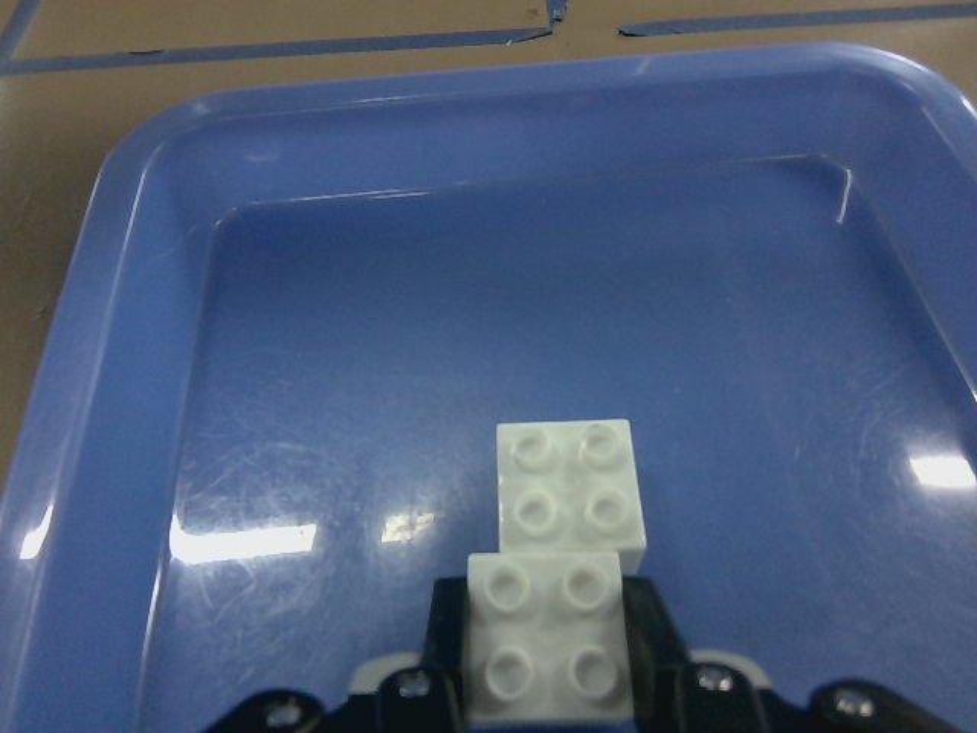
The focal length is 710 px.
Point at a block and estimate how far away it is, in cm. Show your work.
Position in the image: (568, 477)
Endpoints: (500, 500), (638, 496)
Apparent span = √((638 − 500)² + (500 − 496)²) = 138 px
Real span ≈ 3.1 cm
Depth = focal length × real span / apparent span = 710 × 3.1 / 138 = 15.9 cm
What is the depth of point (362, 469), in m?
0.187
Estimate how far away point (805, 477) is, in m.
0.182
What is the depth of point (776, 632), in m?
0.161
